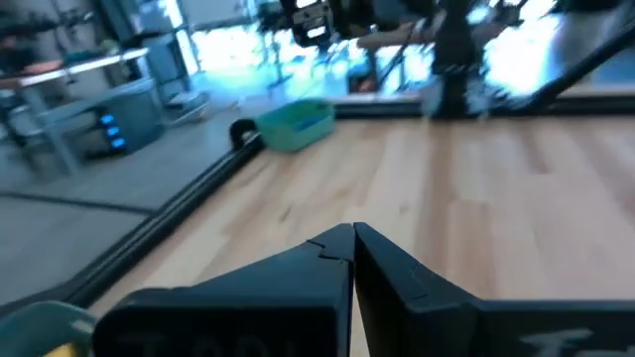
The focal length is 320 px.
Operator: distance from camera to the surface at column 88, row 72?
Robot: Approximately 125.0 inches
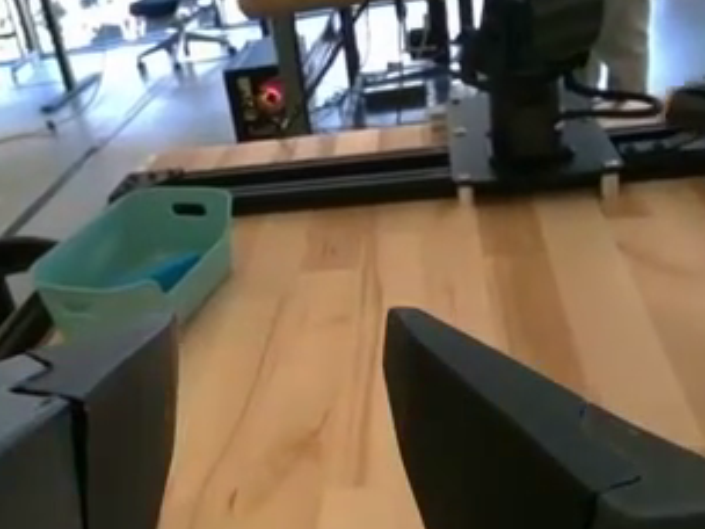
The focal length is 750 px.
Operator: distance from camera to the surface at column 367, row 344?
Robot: Approximately 19.0 inches
